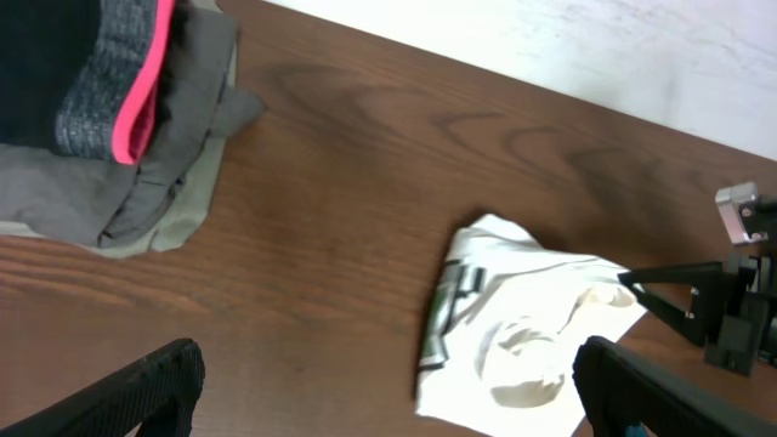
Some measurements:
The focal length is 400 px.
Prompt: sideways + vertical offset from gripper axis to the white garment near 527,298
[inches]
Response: The sideways and vertical offset from the gripper's axis to the white garment near 527,298 is 5.0 inches right and 6.1 inches down.

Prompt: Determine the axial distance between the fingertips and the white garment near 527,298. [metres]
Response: 0.226 metres or so.

